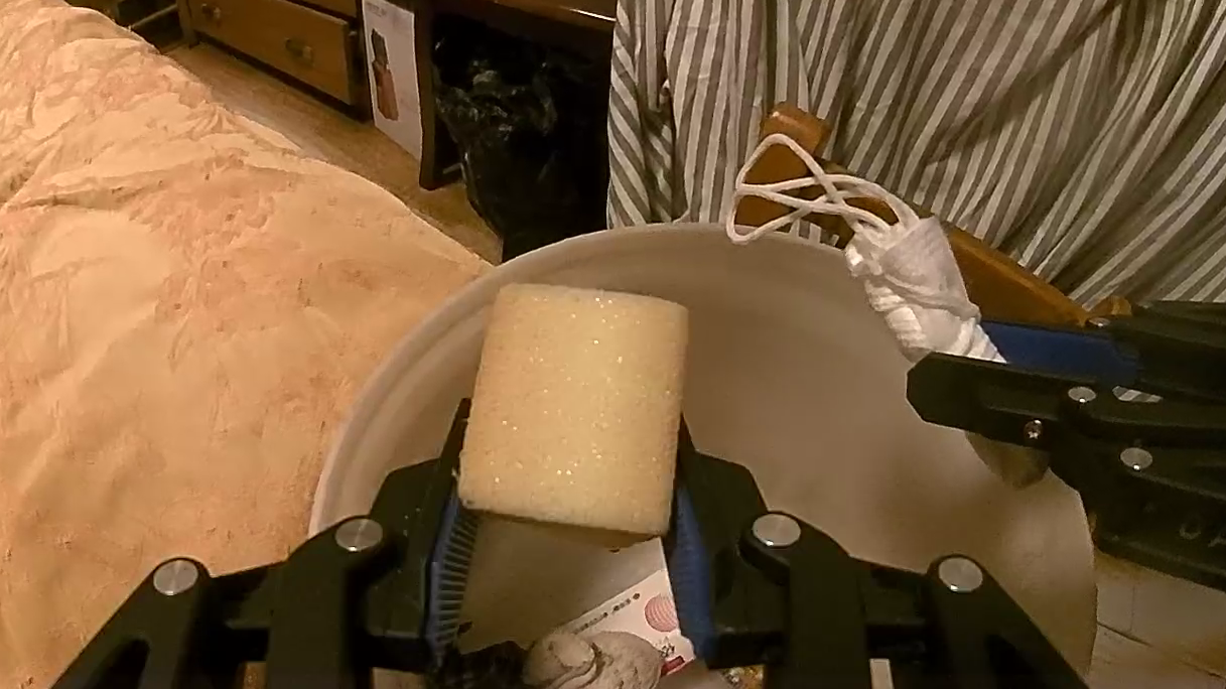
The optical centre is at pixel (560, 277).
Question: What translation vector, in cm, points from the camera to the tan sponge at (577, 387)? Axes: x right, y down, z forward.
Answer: [0.1, 1.9, 9.7]

